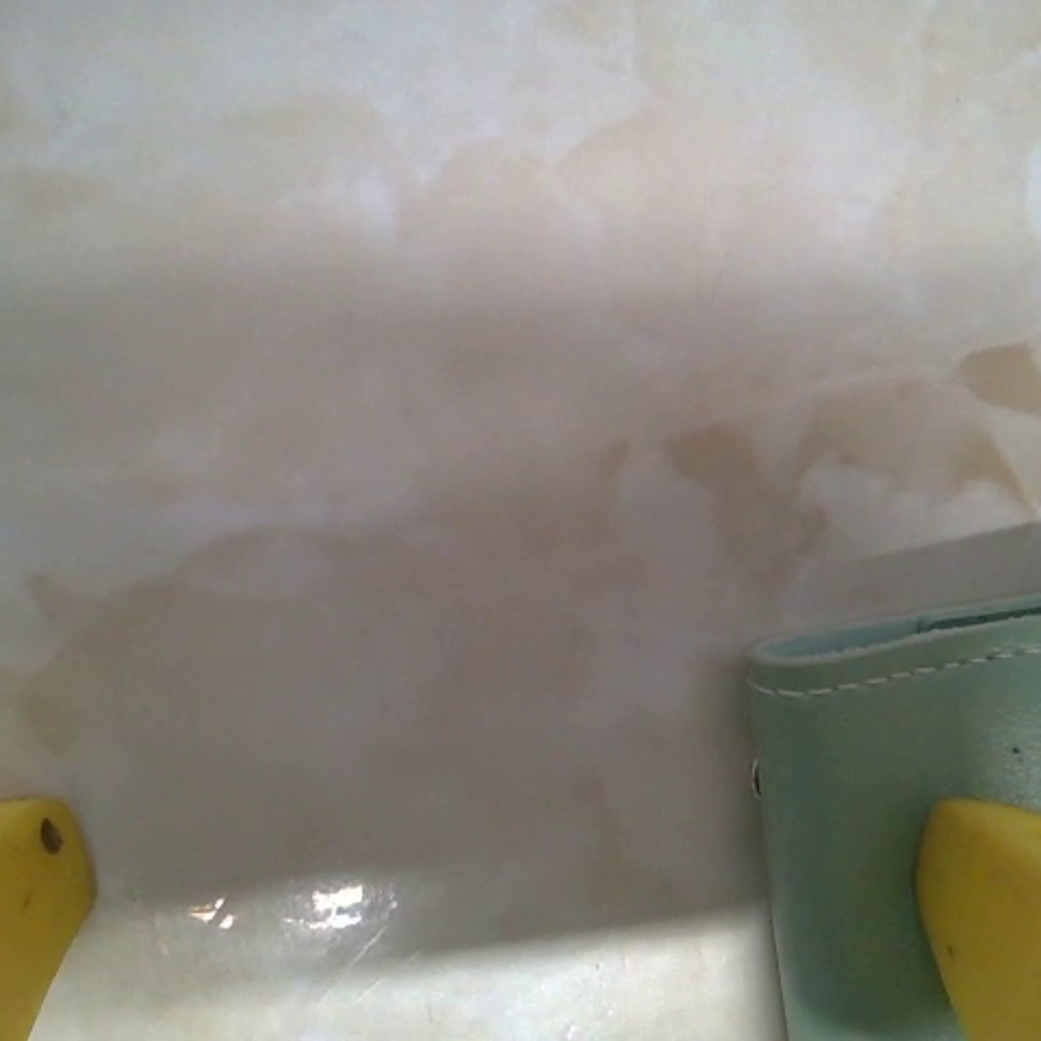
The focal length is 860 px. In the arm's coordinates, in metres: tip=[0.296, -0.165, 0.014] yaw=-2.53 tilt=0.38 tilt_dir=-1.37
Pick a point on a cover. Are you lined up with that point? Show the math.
Cover: pixel (892, 781)
Spot straight below the gripper: (487, 819)
Error right in the image: about 0.042 m
Error up in the image: about 0.008 m
Image right, in the arm's axes = (cos(yaw), sin(yaw)) = (cos(-2.53), sin(-2.53)) = (-0.819, -0.574)
Image up, in the arm's axes = (-sin(yaw), cos(yaw)) = (0.574, -0.819)
Move = error right * image right + error up * image up = 0.042 * (-0.819, -0.574) + 0.008 * (0.574, -0.819) = (-0.030, -0.031) m
Goal = tip + move = (0.296, -0.165) + (-0.030, -0.031) = (0.266, -0.196) m
Distance to move = sqrt((-0.030)^2 + (-0.031)^2) = 0.043 m
Lined up (within 0.02 m)? 0.043 >= 0.02, so no
